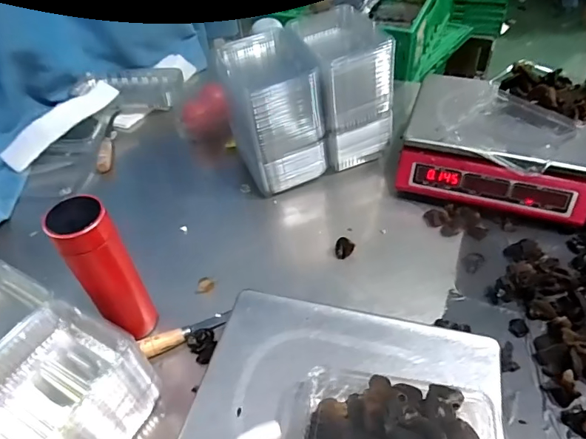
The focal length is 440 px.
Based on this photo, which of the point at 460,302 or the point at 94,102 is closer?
the point at 460,302

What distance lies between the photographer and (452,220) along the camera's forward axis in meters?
0.718

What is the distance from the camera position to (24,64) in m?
0.906

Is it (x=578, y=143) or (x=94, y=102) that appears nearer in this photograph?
(x=578, y=143)

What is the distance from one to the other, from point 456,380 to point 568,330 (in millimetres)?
213

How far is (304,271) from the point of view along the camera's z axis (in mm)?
685

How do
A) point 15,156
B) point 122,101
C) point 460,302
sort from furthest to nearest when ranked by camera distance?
point 122,101 → point 15,156 → point 460,302

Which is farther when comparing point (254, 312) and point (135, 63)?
point (135, 63)

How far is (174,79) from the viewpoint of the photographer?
101.0 cm

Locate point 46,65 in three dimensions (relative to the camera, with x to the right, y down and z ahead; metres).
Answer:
(-0.521, -0.327, 0.948)

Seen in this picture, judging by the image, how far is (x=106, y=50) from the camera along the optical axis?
1059mm

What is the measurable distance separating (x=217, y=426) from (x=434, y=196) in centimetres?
50.5

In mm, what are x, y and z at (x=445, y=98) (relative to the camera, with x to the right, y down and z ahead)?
(268, -213, 782)

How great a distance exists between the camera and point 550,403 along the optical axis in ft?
1.722

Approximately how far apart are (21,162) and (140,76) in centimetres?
34.4

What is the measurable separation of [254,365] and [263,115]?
14.96 inches

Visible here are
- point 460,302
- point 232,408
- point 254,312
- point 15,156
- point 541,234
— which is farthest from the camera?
point 15,156

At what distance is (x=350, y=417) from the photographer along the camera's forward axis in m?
0.400

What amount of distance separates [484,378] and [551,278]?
0.814 ft

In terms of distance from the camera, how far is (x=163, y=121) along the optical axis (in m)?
1.007

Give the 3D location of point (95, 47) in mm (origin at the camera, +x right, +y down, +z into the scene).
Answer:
(-464, -405, 1052)

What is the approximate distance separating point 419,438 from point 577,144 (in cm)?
53.1

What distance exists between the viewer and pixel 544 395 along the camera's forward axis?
533mm
